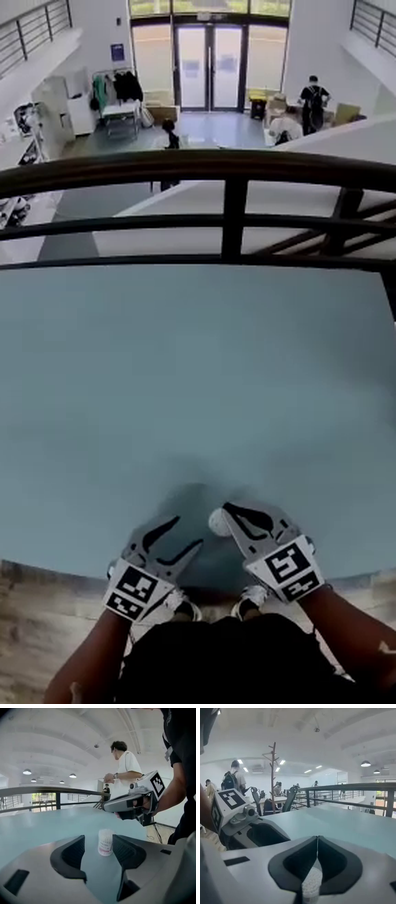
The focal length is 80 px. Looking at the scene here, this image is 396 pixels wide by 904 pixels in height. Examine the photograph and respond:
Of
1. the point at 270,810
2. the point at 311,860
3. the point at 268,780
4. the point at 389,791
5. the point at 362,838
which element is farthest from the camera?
the point at 268,780

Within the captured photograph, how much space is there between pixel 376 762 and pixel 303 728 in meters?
5.370

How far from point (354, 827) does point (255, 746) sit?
12.733 feet

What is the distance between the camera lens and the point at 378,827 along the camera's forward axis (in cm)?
28.4

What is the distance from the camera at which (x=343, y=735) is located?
2.455m

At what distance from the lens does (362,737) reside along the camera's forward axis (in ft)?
6.643

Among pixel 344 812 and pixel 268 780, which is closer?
pixel 344 812

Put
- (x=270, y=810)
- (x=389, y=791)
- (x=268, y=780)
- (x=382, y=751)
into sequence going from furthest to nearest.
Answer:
1. (x=268, y=780)
2. (x=382, y=751)
3. (x=270, y=810)
4. (x=389, y=791)

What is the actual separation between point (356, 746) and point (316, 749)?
2422 mm

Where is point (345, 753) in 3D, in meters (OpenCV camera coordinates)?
(2.951, -3.487, 3.772)

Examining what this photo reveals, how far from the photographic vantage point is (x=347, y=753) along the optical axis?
374.5 cm

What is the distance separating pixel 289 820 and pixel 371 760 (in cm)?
648.0

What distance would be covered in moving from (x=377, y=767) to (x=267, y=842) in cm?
745.0

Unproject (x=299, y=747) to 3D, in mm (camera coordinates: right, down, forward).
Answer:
(-64, -2834, 3232)

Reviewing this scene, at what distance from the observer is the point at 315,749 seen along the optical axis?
344.4 centimetres

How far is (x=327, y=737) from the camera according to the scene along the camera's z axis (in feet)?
9.665

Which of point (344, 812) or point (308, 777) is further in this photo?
point (308, 777)

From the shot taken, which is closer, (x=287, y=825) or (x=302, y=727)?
(x=287, y=825)

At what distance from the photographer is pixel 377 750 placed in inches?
88.46

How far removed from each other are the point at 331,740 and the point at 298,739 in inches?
74.87

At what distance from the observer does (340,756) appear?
12.814 feet

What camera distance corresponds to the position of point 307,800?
1.734m

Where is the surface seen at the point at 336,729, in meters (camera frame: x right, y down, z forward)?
(1.558, -3.526, 2.253)
